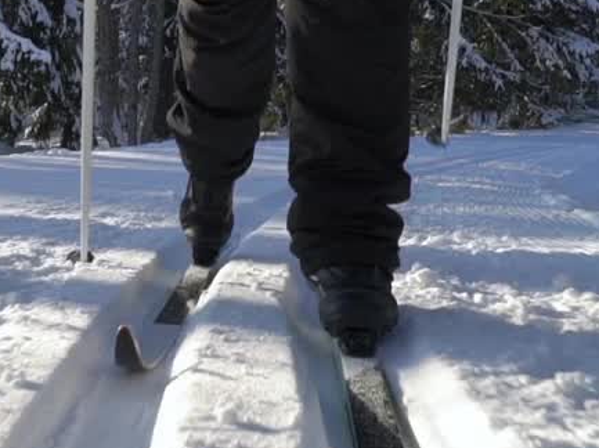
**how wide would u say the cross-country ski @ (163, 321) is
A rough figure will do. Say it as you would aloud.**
six centimetres

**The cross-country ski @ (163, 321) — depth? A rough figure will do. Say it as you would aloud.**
one hundred eighty-three centimetres

